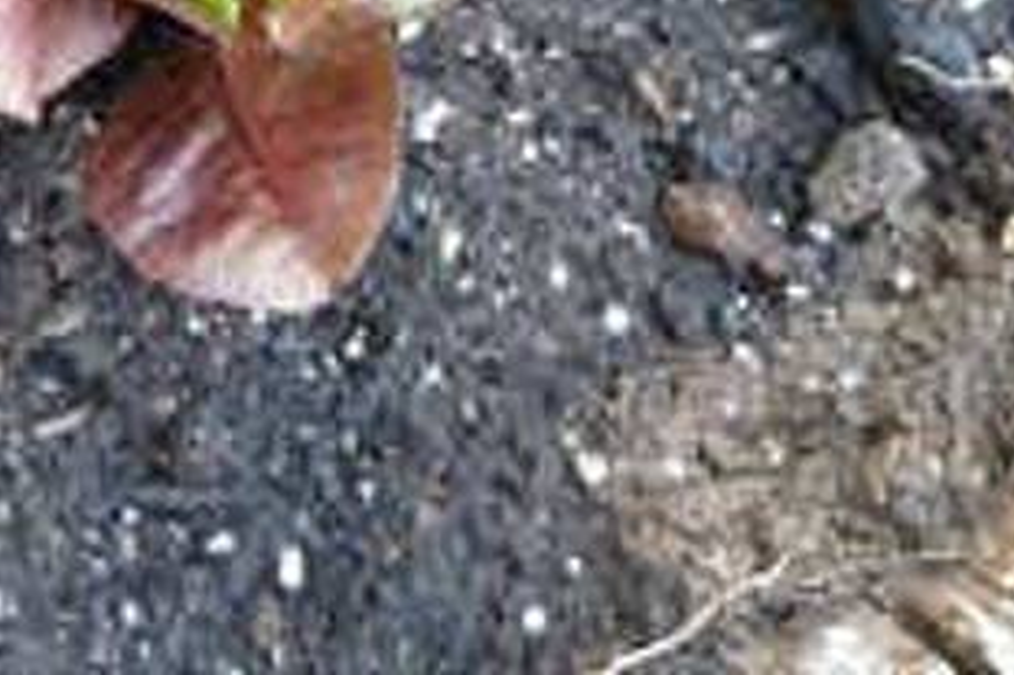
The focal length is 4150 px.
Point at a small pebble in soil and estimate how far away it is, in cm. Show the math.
Location: (722, 229)
Endpoints: (666, 190), (787, 269)
Size in the image = √((787 - 666)² + (269 - 190)²) = 145 px
Real size ≈ 2.6 cm
Depth = focal length × real size / size in the image = 4150 × 2.6 / 145 = 74.4 cm
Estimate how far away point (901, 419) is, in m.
0.743
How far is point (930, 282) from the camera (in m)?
0.760
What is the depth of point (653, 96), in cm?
77.3
